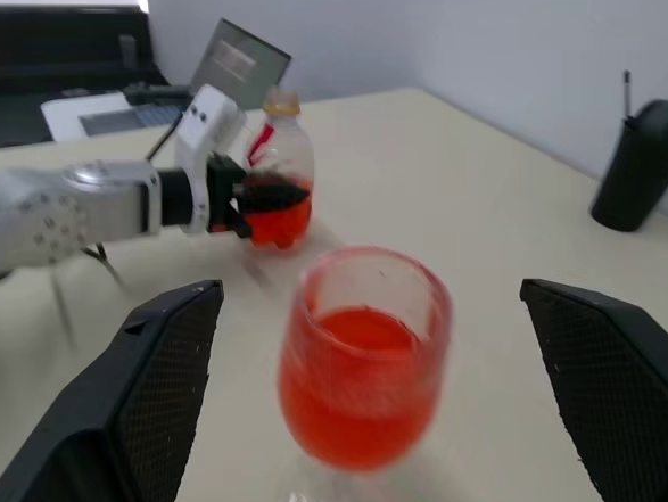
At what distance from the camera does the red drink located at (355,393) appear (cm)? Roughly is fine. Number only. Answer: 16
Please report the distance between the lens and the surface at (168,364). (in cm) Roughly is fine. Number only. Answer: 7
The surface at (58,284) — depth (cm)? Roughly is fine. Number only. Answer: 39
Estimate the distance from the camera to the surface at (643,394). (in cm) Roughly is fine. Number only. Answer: 7
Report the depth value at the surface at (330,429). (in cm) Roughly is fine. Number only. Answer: 17
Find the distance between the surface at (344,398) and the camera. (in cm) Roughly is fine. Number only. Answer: 16
